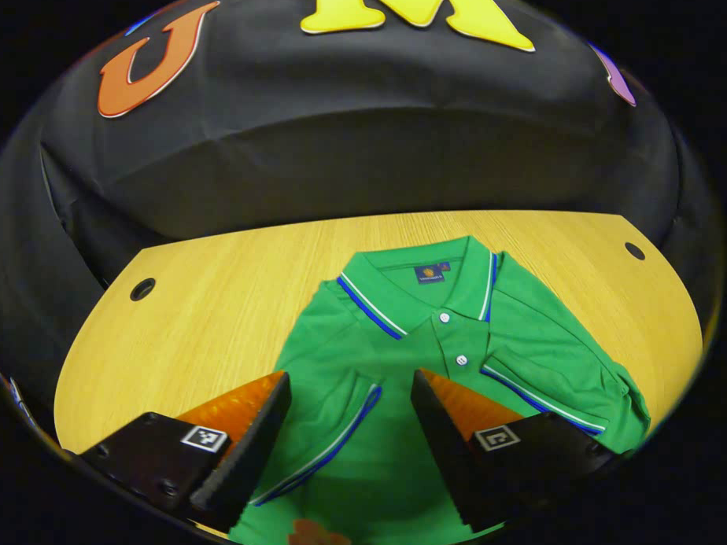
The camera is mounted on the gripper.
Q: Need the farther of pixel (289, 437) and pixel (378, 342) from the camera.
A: pixel (378, 342)
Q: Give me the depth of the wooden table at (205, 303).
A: 239 mm
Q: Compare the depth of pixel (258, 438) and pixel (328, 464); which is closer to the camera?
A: pixel (258, 438)
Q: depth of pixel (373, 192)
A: 332 mm
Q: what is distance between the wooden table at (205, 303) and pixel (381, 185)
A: 278 mm
